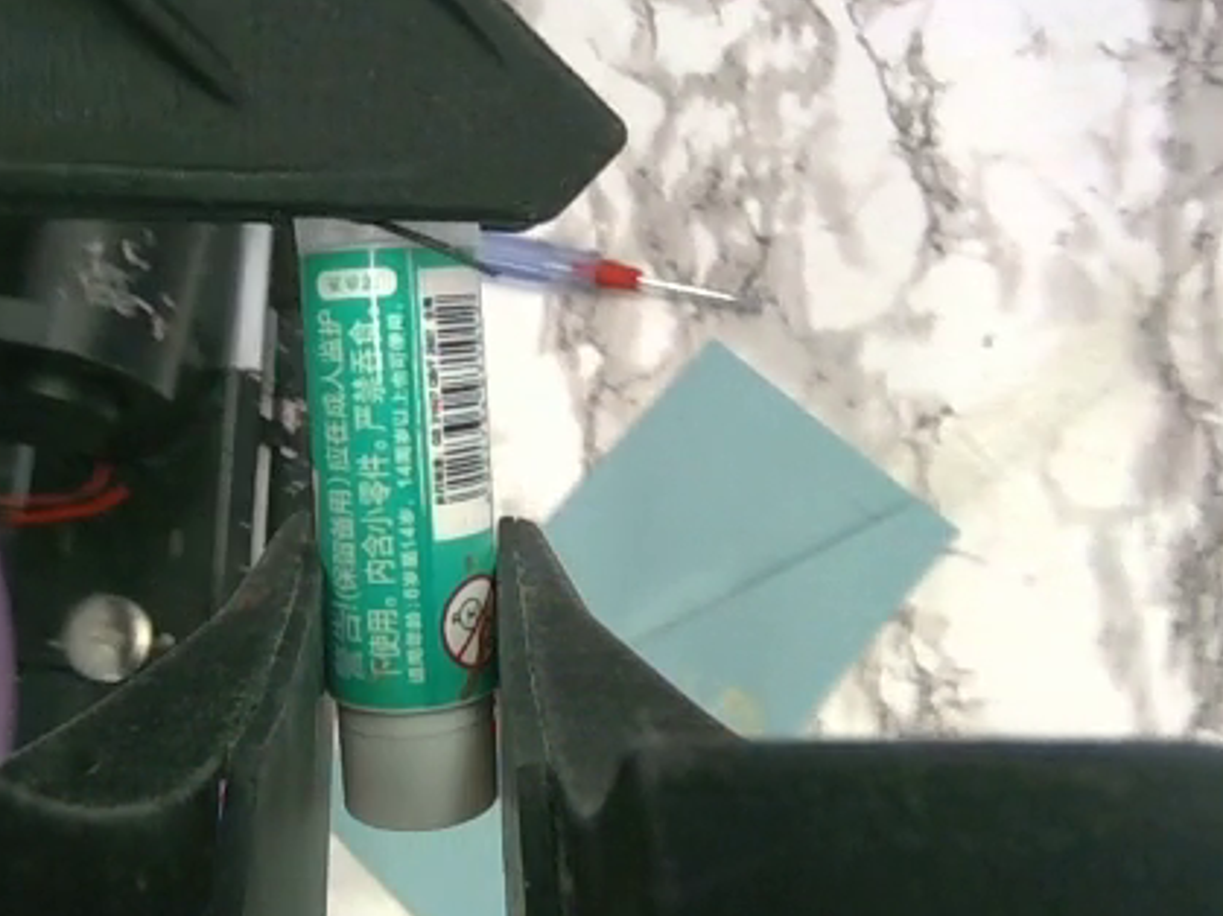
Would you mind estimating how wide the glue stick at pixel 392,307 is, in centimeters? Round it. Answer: My estimate is 2 centimeters.
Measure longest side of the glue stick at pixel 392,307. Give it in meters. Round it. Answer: I make the glue stick at pixel 392,307 about 0.06 meters.
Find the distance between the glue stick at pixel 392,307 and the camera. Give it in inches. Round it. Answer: 4 inches or so.
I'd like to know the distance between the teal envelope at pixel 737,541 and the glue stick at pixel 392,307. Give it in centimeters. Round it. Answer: Somewhere around 31 centimeters.
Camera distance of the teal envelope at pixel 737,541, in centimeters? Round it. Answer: I'd say 40 centimeters.
